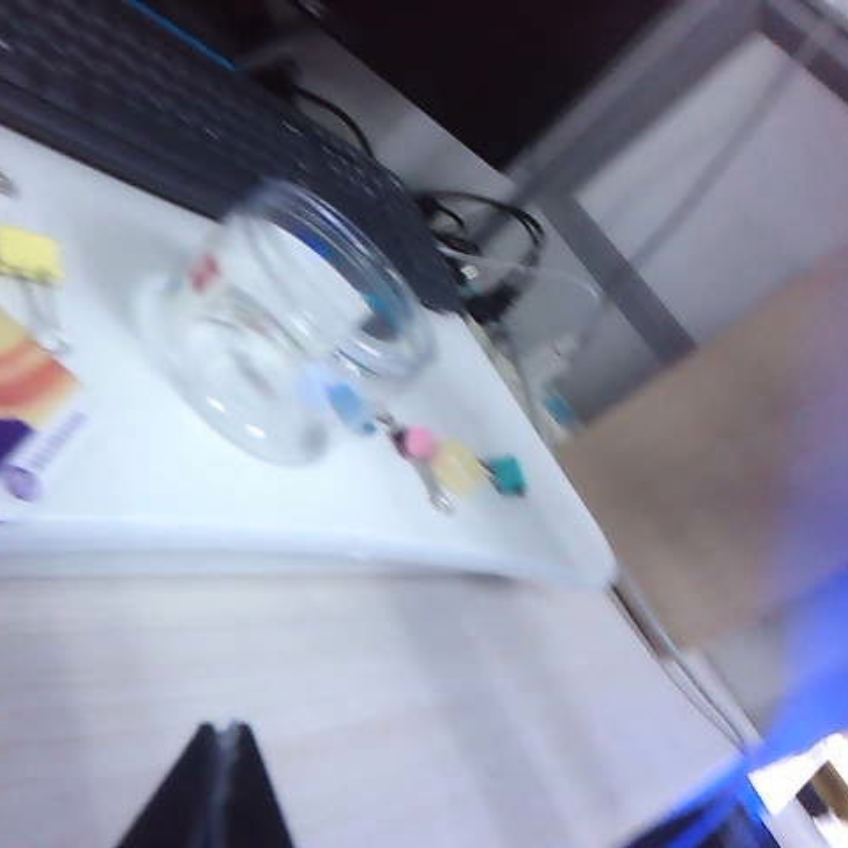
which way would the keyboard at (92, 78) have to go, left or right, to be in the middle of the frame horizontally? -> right
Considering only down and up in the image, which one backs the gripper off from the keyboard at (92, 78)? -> down
